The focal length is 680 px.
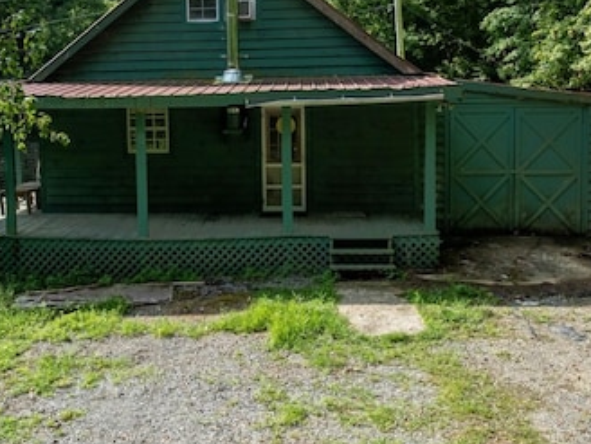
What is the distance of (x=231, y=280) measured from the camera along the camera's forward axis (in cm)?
977

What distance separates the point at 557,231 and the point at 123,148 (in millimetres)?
7705

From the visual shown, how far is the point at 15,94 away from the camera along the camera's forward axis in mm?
4416

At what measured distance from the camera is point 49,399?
613 cm

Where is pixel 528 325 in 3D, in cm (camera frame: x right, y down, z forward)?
(256, 112, 796)

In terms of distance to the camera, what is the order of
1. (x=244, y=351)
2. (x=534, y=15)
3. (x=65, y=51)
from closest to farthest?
(x=244, y=351), (x=65, y=51), (x=534, y=15)

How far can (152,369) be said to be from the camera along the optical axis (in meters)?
6.79

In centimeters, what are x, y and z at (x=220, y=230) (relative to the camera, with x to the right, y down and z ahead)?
(-118, 12, 1070)

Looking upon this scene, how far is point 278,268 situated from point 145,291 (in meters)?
1.96

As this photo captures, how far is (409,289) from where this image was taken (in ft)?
30.3

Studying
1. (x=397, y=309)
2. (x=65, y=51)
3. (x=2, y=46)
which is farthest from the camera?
(x=65, y=51)

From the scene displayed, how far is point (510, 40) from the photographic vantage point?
21678mm

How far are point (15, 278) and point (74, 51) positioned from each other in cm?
414

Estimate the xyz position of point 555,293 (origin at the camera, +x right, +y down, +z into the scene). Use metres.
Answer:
(3.27, 0.87, 9.11)

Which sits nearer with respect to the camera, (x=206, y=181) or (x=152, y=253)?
(x=152, y=253)

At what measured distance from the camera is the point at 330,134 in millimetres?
11887

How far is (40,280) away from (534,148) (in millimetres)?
8379

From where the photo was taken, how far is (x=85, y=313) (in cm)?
835

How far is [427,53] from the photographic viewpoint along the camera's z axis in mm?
25592

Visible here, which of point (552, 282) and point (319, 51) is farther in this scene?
point (319, 51)

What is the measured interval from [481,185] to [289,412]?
7.68 m

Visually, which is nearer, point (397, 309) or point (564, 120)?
point (397, 309)

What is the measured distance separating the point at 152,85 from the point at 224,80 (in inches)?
47.5
